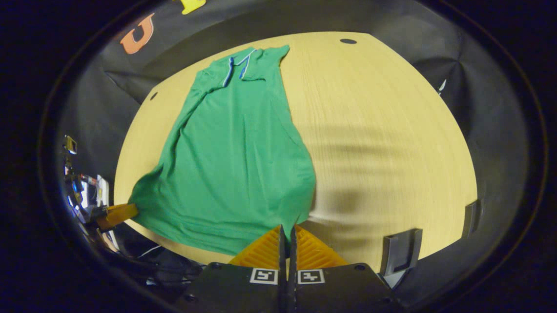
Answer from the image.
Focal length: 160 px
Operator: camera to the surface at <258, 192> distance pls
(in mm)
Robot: About 207 mm
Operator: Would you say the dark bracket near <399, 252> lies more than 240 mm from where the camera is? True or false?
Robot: False
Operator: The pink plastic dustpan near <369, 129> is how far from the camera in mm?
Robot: I don't see a pink plastic dustpan.
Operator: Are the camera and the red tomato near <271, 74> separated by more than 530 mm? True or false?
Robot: I can't answer that: there isn't a red tomato in the photo.
